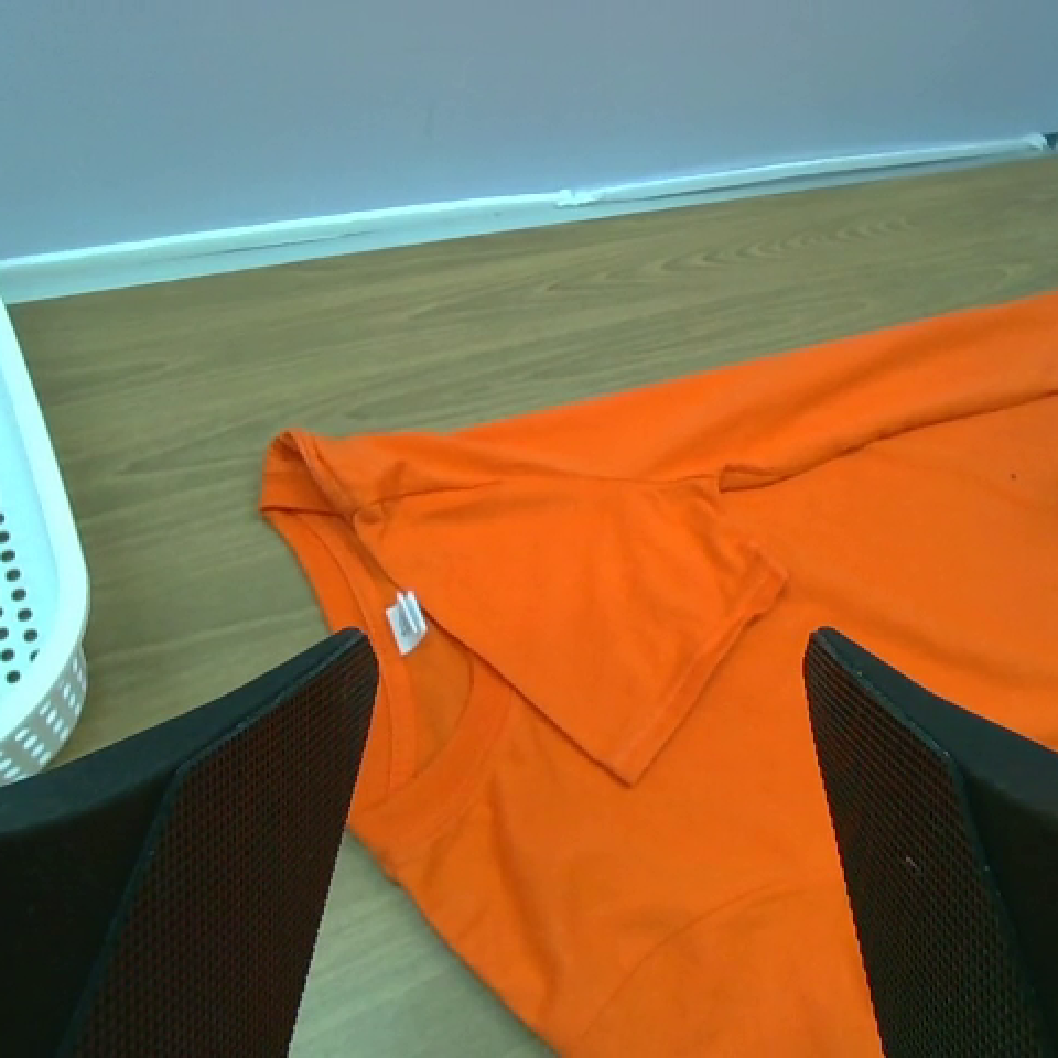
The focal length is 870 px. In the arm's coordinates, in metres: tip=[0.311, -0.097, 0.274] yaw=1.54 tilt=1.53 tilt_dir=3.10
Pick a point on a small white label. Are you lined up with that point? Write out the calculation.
Small white label: pixel (406, 618)
Where the gripper would land if it went straight down: (506, 950)
Gap right in the picture ≈ -0.060 m
Gap up in the picture ≈ 0.145 m
Picture right, in the arm's axes = (cos(yaw), sin(yaw)) = (cos(1.54), sin(1.54)) = (0.031, 1.000)
Picture up, in the arm's axes = (-sin(yaw), cos(yaw)) = (-1.000, 0.031)
Move = gap right × picture right + gap up × picture up = -0.060 × (0.031, 1.000) + 0.145 × (-1.000, 0.031) = (-0.147, -0.056) m
Target = tip + move = (0.311, -0.097) + (-0.147, -0.056) = (0.164, -0.153) m
Distance to move = √((-0.147)² + (-0.056)²) = 0.157 m
Lined up (within 0.02 m)? 0.157 ≥ 0.02, so no
